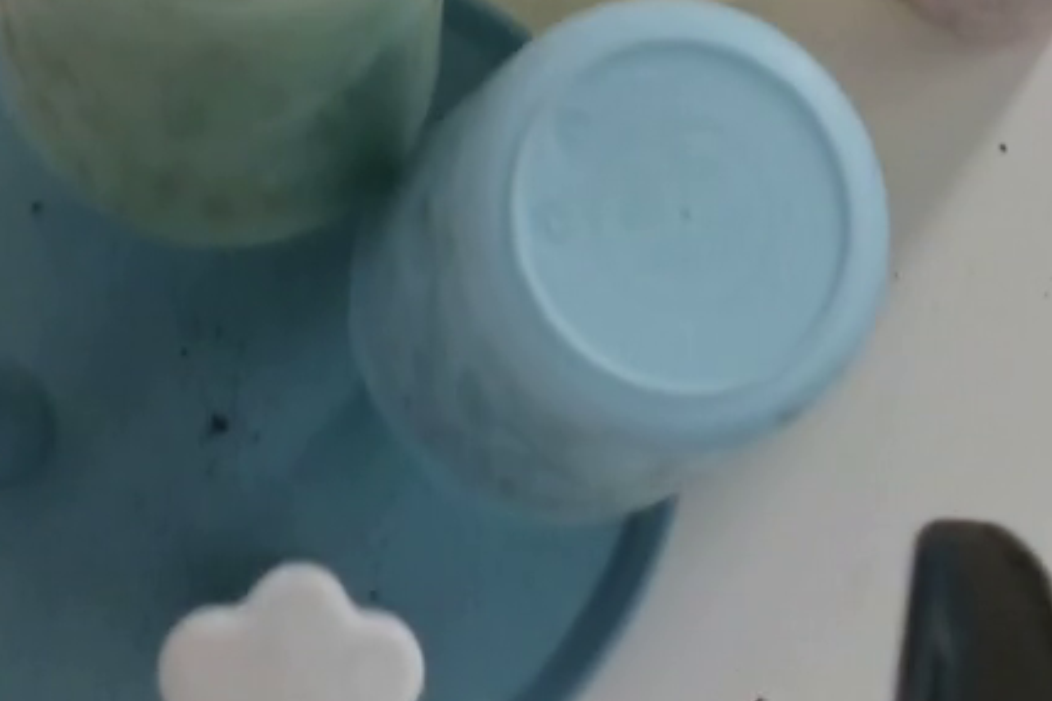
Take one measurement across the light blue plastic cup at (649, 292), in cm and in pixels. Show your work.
Real span ≈ 6.4 cm
Edge pixels: (471, 100), (776, 430)
Apparent span = √((776 − 471)² + (430 − 100)²) = 449 px
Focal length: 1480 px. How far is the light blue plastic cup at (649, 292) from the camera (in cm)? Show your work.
Depth = focal length × real span / apparent span = 1480 × 6.4 / 449 = 21.1 cm
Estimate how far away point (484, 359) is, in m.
0.211
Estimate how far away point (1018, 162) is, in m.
0.374
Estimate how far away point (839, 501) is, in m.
0.346
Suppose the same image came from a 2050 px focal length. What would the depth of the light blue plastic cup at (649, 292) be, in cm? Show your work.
Depth = focal length × real span / apparent span = 2050 × 6.4 / 449 = 29.2 cm
